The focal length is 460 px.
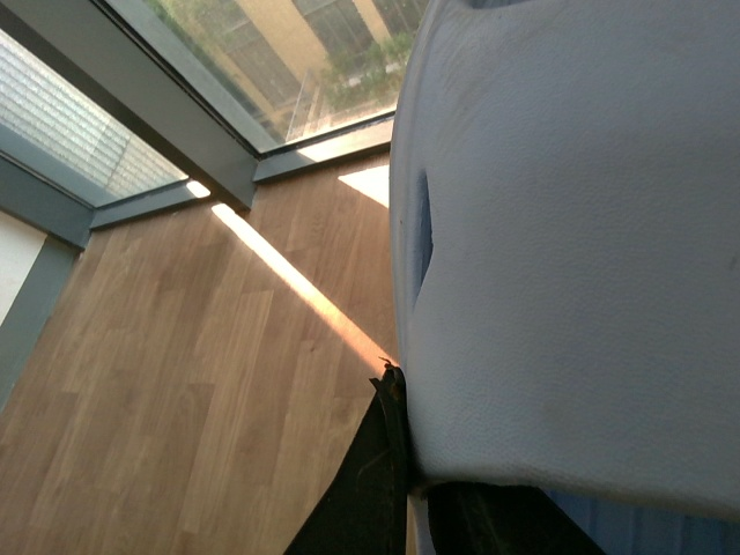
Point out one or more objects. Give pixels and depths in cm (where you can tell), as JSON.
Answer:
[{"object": "wood floor", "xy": [175, 383], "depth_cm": 112.7}, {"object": "window", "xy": [290, 59]}]

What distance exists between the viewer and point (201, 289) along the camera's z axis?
1263 mm

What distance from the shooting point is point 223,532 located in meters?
0.860

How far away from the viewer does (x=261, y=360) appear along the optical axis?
102.3cm

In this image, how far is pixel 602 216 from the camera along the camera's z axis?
0.206ft

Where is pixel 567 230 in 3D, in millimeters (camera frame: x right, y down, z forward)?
(27, -7, 63)

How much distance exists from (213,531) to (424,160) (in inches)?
38.54

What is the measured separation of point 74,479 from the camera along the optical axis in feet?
3.726

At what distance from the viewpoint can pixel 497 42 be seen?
0.080 meters

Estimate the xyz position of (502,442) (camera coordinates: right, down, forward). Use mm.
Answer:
(19, 22, 65)

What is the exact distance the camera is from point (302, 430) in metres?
0.880

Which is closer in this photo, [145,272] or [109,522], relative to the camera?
[109,522]

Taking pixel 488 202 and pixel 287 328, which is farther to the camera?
pixel 287 328

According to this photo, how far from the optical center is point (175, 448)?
1.023 metres

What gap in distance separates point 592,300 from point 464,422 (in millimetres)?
25

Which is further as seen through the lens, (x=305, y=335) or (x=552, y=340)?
(x=305, y=335)

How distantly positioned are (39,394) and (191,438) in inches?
28.95

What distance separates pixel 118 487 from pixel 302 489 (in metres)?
0.519
